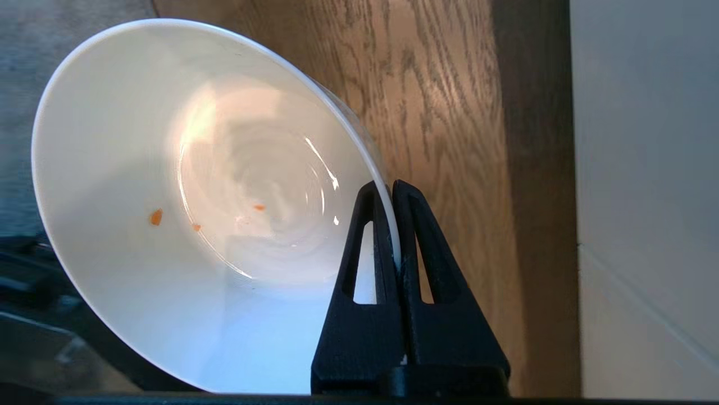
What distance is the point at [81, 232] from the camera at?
13.5 cm.
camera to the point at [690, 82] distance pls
25.5 cm.
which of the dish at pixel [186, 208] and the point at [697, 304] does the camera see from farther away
The point at [697, 304].
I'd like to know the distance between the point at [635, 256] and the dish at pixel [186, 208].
41.1 cm.
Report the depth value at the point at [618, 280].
40.4 cm.
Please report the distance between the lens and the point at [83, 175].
13.1 cm.
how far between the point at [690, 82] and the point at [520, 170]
29.4 cm.
